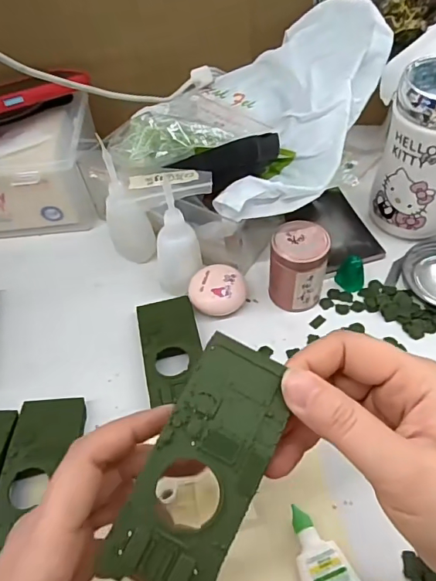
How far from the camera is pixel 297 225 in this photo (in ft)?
1.19

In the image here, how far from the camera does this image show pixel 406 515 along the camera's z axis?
17.3cm

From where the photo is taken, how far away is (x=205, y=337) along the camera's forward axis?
1.220ft

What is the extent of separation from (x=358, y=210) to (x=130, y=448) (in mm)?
339

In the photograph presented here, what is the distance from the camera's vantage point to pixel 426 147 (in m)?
0.35

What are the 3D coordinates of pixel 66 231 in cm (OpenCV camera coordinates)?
(-15.4, -6.0, 46.8)

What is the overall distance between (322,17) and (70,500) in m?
0.43

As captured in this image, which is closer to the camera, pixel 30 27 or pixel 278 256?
pixel 278 256

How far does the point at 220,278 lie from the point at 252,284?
3.7cm

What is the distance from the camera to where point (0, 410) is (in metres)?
0.33

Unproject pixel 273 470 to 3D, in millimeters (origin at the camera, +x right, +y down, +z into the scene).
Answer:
(24, 79, 200)

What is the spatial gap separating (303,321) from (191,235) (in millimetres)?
117

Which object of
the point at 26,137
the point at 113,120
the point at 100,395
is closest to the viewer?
the point at 100,395

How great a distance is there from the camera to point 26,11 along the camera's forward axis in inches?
18.08

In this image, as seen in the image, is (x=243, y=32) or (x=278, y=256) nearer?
(x=278, y=256)

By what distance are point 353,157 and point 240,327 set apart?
254 mm

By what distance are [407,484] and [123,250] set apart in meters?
0.32

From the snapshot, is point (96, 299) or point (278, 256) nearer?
point (278, 256)

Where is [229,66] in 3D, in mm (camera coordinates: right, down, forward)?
(14, -274, 559)

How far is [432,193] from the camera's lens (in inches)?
14.93

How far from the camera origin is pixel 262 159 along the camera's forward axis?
352mm

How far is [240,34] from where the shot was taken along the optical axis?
1.774 feet

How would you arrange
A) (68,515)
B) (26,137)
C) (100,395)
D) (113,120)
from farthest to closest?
(113,120) → (26,137) → (100,395) → (68,515)
